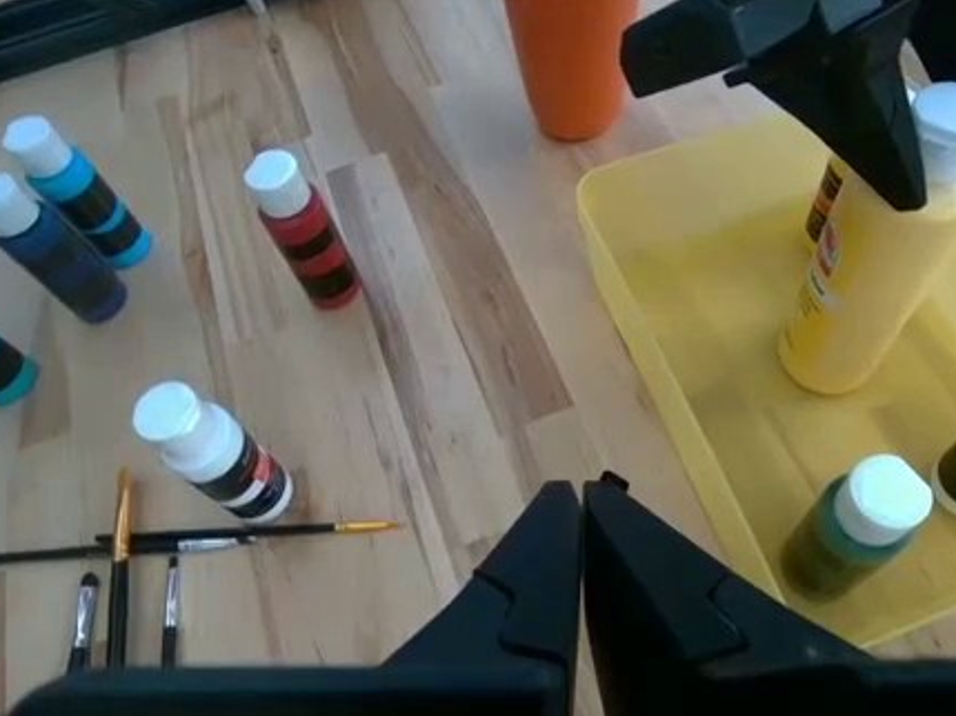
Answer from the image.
In image pixels, stepping by dx = x of the red bottle seen at [294, 214] minus x of the orange cup moves you which way, left or right?
A. right B. left
Answer:
B.
Moving the orange cup only sideways to close the gap with the tall yellow bottle seen at [888, 247], does it go right or left?
A. right B. left
Answer:
A.
For someone opposite the camera, to bring the tall yellow bottle seen at [888, 247] closer to the red bottle seen at [294, 214], should I say move it to your right or left?
A. left B. right
Answer:
B.
